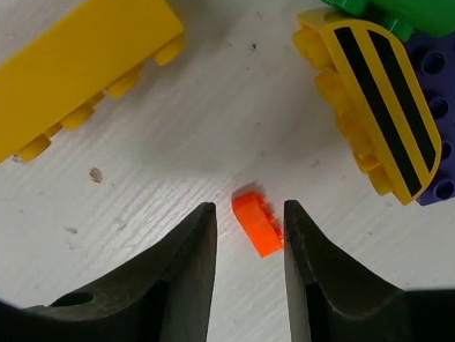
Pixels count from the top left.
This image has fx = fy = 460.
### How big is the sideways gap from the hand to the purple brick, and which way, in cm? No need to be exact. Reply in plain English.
Roughly 7 centimeters right.

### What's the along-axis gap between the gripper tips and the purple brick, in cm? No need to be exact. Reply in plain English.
4 centimeters forward.

